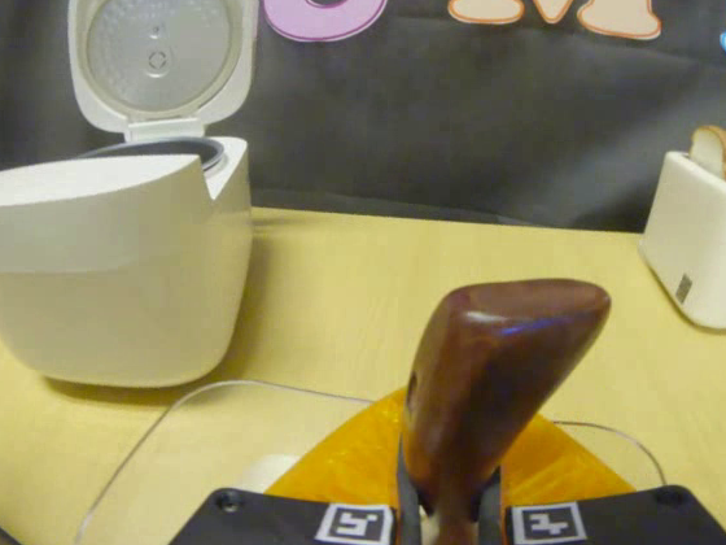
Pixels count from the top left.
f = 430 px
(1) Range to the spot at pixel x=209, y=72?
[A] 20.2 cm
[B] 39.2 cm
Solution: B
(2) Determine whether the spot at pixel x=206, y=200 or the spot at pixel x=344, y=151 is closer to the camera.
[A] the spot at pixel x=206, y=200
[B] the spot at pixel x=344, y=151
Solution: A
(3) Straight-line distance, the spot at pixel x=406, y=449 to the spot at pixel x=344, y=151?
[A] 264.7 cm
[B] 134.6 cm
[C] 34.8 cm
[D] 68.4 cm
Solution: D
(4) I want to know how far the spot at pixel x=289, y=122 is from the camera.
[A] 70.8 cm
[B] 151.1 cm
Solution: A
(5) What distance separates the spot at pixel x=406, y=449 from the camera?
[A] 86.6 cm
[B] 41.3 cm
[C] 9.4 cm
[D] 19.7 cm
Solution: C
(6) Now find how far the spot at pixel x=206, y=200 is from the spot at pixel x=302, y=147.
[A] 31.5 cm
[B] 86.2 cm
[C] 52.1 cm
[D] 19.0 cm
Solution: C
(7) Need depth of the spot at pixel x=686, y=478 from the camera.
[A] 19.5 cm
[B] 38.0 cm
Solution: A
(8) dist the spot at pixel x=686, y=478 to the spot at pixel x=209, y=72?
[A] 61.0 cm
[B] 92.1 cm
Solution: A
